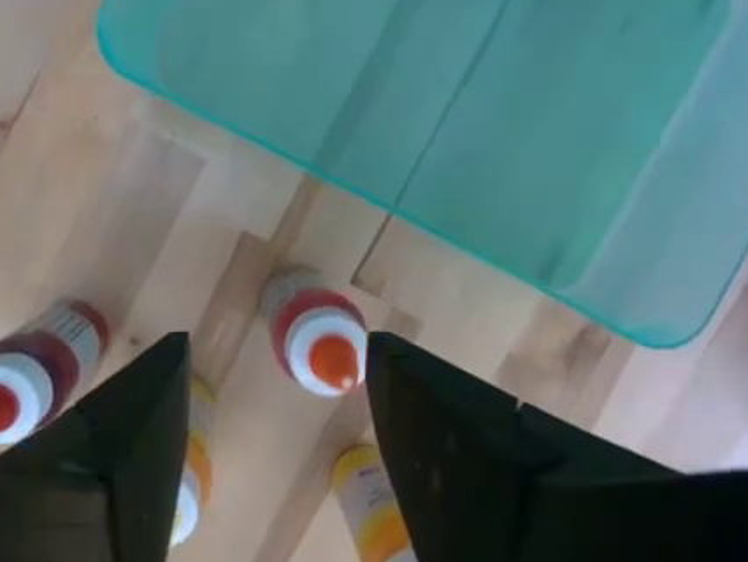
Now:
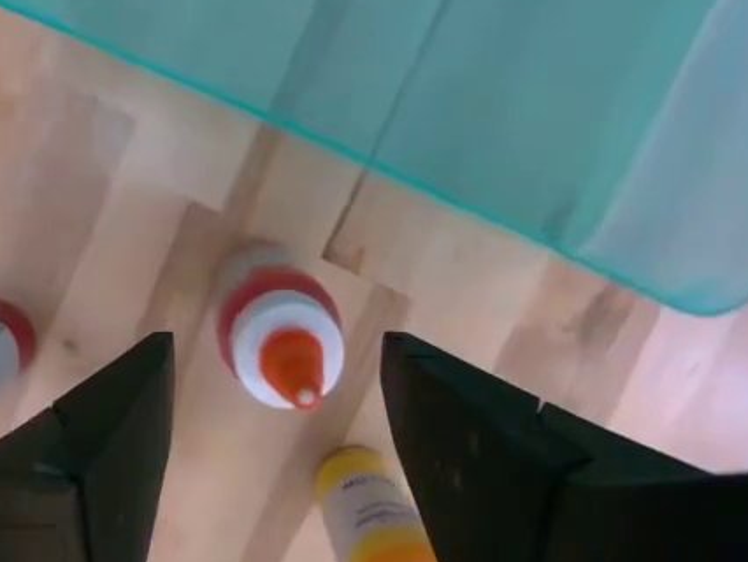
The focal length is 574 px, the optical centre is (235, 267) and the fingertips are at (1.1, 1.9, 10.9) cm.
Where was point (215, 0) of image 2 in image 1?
[275, 73]
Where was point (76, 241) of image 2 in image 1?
[148, 257]
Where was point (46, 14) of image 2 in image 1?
[144, 78]
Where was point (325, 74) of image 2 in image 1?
[361, 137]
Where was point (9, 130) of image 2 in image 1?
[101, 164]
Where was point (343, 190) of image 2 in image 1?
[370, 231]
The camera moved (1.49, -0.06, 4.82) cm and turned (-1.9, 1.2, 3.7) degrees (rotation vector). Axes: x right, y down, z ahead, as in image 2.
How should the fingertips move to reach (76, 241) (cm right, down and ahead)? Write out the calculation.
In image 1: (148, 257)
Lens distortion: small
Corrected for the turn = (148, 257) rotated by (1.9, -1.2, -3.7) degrees = (134, 244)
Shift in x = 134 - 76 = 58 px
Pixels from centre = 134 - 235 = -101 px
Depth = (focal length × move right - pixels from centre × move ahead) / shift = (574 × 1.49 - (-101) × 4.82) / 58 = (855.26 - (-486.82)) / 58 = 1342.08 / 58 = 23.1 cm
Right of the camera = (x - centre x) × depth / focal length = (76 - 235) × 23.1 / 574 = -6.4 cm
Down from the camera = (y - centre y) × depth / focal length = (241 - 267) × 23.1 / 574 = -1.0 cm
From the fingertips = (right, down, depth) - fingertips = (-6.4, -1.0, 23.1) - (1.1, 1.9, 10.9) = (-7.5, -2.9, 12.2) cm
Would closing now pinch that exact spot? no
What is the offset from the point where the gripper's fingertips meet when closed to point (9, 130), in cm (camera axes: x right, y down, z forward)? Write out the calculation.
In image 1: (101, 164)
Lens distortion: small
Corrected for the turn = (101, 164) rotated by (1.9, -1.2, -3.7) degrees = (80, 153)
Shift in x = 80 - 9 = 71 px
Pixels from centre = 80 - 235 = -155 px
Depth = (focal length × move right - pixels from centre × move ahead) / shift = (574 × 1.49 - (-155) × 4.82) / 71 = (855.26 - (-747.1)) / 71 = 1602.36 / 71 = 22.6 cm
Right of the camera = (x - centre x) × depth / focal length = (9 - 235) × 22.6 / 574 = -8.9 cm
Down from the camera = (y - centre y) × depth / focal length = (130 - 267) × 22.6 / 574 = -5.4 cm
From the fingertips = (right, down, depth) - fingertips = (-8.9, -5.4, 22.6) - (1.1, 1.9, 10.9) = (-10.0, -7.3, 11.7) cm
Would closing now pinch that exact spot? no
